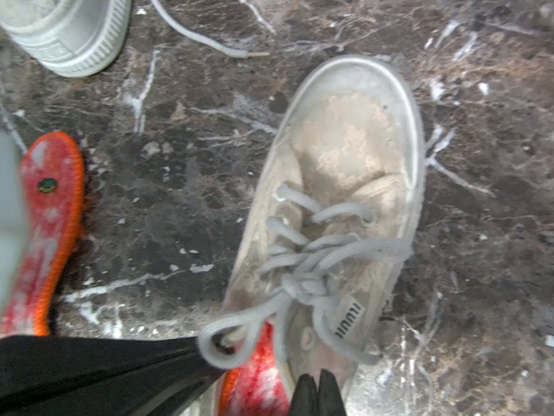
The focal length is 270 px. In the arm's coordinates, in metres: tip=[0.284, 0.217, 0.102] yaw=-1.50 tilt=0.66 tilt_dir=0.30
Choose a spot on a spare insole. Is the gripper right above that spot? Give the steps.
Spare insole: at (51, 231)
Going straight down, the gripper lands at: (337, 334)
Error right in the picture ≈ -0.221 m
Error up in the picture ≈ 0.067 m
Picture right, in the arm's axes = (cos(yaw), sin(yaw)) = (cos(-1.50), sin(-1.50)) = (0.071, -0.997)
Picture up, in the arm's axes = (-sin(yaw), cos(yaw)) = (0.997, 0.071)
Move = error right · picture right + error up · picture up = -0.221 · (0.071, -0.997) + 0.067 · (0.997, 0.071) = (0.051, 0.225) m
New position = tip + move = (0.284, 0.217) + (0.051, 0.225) = (0.335, 0.442) m
Distance to move = √(0.051² + 0.225²) = 0.231 m
Lined up (within 0.02 m)? 0.231 ≥ 0.02, so no
